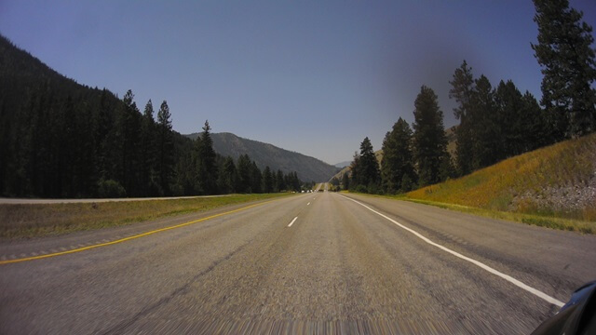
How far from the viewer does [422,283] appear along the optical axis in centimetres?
428

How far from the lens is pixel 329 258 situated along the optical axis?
600 centimetres

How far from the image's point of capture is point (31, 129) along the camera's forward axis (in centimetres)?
5138

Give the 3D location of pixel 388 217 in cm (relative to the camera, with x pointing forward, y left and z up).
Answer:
(1395, -438, -240)

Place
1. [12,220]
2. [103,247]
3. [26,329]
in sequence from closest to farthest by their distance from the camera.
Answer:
[26,329]
[103,247]
[12,220]

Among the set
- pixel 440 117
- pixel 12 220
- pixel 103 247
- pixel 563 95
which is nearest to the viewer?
pixel 103 247

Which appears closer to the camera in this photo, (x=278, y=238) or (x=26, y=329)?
(x=26, y=329)

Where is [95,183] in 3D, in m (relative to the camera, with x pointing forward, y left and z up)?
(48.59, 34.03, -2.74)

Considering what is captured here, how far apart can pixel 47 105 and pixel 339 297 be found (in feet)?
261

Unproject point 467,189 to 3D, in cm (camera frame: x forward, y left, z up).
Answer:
(2733, -1606, -207)

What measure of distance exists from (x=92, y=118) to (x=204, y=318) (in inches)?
2738

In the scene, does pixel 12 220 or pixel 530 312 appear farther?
pixel 12 220

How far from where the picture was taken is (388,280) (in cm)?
445

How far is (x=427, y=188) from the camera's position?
36.6 meters

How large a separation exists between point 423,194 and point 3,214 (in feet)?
126

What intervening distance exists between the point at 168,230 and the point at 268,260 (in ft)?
19.7

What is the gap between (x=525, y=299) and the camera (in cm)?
357

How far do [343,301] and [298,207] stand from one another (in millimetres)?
18867

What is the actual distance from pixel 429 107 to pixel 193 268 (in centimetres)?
4990

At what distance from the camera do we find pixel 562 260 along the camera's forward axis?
5527 millimetres

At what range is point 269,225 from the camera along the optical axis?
11305 mm

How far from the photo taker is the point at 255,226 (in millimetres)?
11047

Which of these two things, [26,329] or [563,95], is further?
[563,95]
